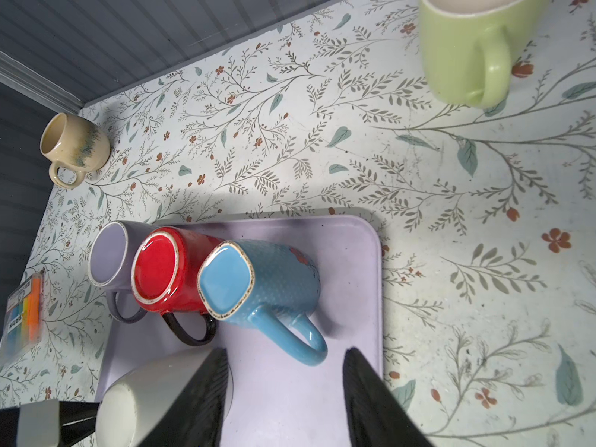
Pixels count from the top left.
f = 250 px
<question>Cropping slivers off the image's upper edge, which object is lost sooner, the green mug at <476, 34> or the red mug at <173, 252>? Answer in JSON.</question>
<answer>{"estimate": "the green mug"}</answer>
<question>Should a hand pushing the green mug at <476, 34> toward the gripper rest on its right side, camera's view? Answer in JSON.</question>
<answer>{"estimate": "yes"}</answer>
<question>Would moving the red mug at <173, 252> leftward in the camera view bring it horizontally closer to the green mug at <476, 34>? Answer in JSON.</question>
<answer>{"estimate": "no"}</answer>
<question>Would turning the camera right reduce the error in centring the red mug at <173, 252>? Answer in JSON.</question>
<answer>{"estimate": "no"}</answer>
